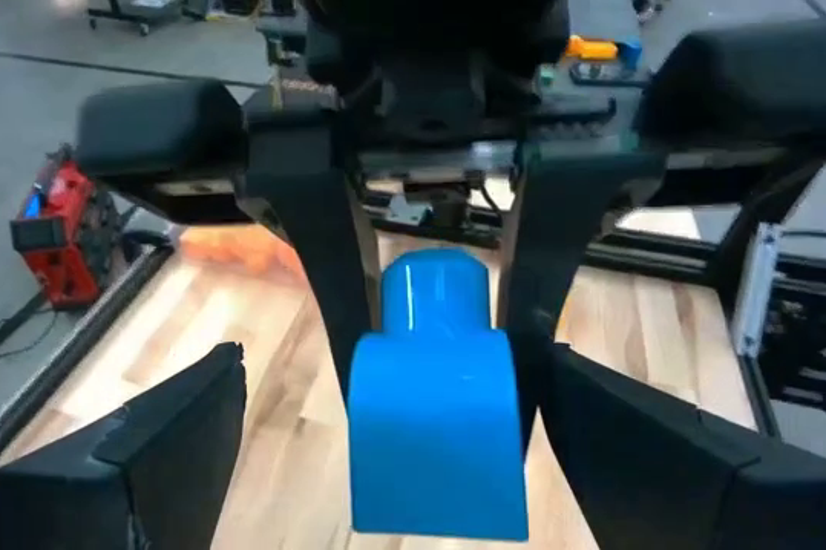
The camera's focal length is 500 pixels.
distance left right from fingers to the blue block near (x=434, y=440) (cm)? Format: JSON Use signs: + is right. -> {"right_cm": 0.6}
